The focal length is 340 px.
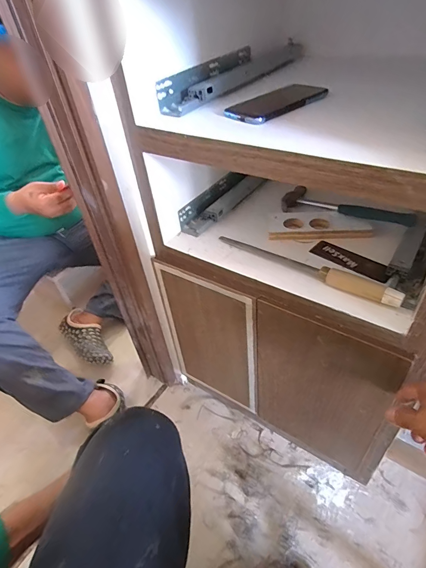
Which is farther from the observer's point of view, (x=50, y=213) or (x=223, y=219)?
(x=50, y=213)

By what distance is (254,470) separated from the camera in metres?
0.793

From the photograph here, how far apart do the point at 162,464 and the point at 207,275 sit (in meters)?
0.314

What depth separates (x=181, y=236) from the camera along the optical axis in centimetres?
65.6

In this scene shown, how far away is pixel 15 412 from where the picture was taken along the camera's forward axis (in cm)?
95.8

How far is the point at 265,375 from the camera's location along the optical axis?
0.678 m

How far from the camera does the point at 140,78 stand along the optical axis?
475mm

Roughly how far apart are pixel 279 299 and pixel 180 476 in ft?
0.929

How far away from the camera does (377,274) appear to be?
0.530 m

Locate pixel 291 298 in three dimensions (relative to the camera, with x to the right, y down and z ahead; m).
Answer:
(0.121, 0.023, 0.529)

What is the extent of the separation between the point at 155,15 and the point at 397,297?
0.488 m

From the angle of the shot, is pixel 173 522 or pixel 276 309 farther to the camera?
pixel 276 309

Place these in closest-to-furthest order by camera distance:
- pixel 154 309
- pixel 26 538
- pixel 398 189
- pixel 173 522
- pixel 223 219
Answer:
pixel 398 189
pixel 173 522
pixel 26 538
pixel 223 219
pixel 154 309

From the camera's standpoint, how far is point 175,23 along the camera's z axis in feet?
1.548

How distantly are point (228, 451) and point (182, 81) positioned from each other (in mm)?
787

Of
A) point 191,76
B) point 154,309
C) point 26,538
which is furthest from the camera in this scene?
point 154,309

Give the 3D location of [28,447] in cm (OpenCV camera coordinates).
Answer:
(-48.6, 43.0, 89.9)

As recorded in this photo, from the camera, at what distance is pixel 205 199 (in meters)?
0.698

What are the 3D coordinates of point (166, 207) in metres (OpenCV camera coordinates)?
(-0.083, -0.138, 0.617)

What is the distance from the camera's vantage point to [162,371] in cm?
94.7

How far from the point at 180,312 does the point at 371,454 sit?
464 millimetres

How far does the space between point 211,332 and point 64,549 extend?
1.426 ft
